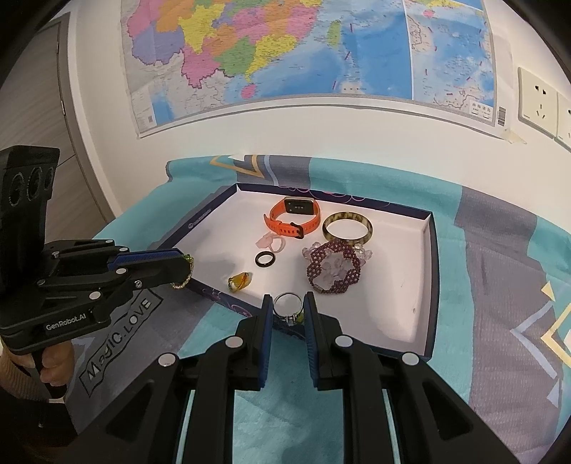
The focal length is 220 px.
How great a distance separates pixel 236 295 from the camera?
0.695 ft

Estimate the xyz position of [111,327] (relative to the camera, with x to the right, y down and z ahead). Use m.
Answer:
(-0.211, 0.098, 0.187)

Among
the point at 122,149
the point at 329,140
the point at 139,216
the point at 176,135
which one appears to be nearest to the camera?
the point at 329,140

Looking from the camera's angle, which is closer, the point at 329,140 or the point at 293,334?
the point at 293,334

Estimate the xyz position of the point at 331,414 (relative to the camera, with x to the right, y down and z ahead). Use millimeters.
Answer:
(32, 119, 120)

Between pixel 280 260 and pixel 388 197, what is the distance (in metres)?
0.20

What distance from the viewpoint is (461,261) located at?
0.646 ft

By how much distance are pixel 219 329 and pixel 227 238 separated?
0.428 ft

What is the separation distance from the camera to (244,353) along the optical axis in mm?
76

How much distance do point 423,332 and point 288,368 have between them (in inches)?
4.47

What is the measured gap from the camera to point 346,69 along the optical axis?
232 mm

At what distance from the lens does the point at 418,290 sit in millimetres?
185

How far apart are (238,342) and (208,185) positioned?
0.44 meters

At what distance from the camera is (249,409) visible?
128 mm

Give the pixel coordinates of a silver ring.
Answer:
(287, 303)

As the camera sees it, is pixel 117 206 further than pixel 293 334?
Yes

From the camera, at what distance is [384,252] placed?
22.8cm

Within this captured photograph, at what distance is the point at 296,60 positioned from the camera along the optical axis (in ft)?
0.82
